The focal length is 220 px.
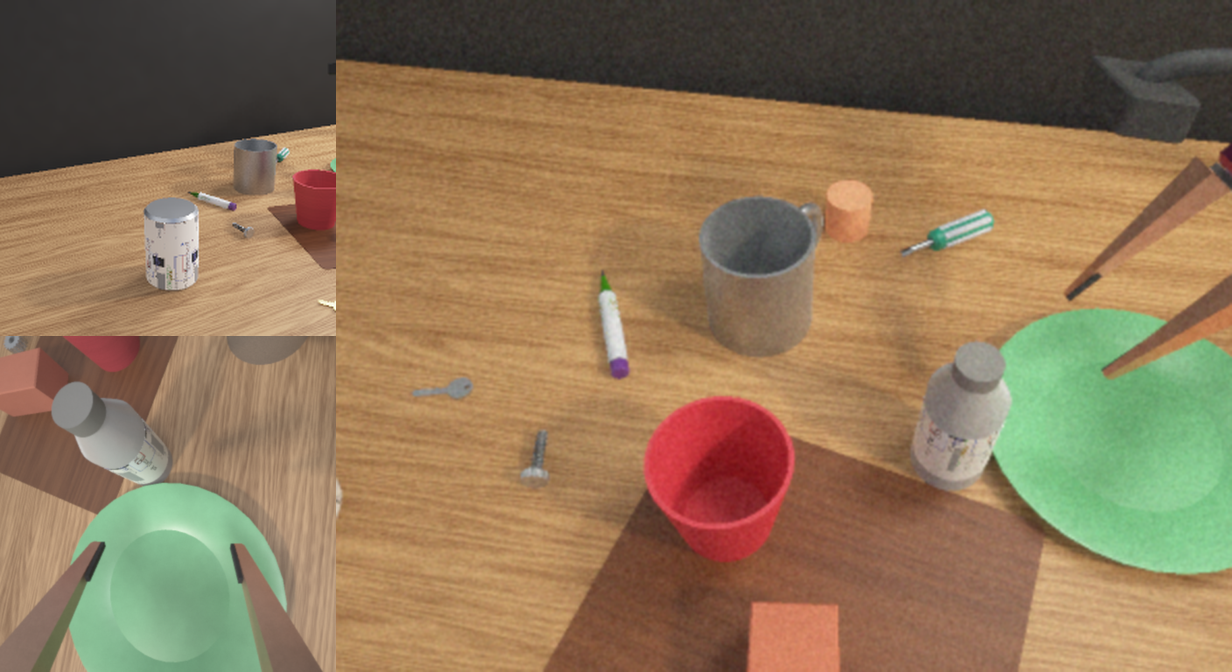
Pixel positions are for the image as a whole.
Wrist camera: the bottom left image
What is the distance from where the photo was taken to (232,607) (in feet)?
0.631

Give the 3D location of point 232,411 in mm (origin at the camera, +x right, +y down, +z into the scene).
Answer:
(68, -97, 222)

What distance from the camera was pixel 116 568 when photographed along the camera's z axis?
0.238 meters

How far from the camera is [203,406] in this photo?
0.766ft

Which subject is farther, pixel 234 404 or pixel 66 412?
pixel 234 404

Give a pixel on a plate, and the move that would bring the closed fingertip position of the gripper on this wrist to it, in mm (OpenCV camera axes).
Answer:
(170, 585), offset (2, 54, 75)

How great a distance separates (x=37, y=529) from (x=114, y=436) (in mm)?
203

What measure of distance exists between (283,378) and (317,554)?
0.175m

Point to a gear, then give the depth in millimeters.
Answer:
[15,344], 329 millimeters

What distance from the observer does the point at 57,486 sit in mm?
285

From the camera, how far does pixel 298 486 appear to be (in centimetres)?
19.1

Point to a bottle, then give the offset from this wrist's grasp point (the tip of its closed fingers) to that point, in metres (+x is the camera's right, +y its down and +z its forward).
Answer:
(112,435), offset (-0.038, -0.073, 0.010)

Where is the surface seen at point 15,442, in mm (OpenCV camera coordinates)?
(-210, -86, 319)

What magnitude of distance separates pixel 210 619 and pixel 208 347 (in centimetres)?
28.8

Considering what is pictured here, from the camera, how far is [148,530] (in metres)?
0.230

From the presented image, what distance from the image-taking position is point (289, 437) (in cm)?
20.0

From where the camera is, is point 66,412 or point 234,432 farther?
point 234,432

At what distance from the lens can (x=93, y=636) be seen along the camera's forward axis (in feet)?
0.749

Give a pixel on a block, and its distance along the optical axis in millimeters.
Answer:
(22, 382), 262 millimeters

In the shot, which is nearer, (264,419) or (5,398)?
(264,419)

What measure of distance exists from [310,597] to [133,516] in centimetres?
18.2
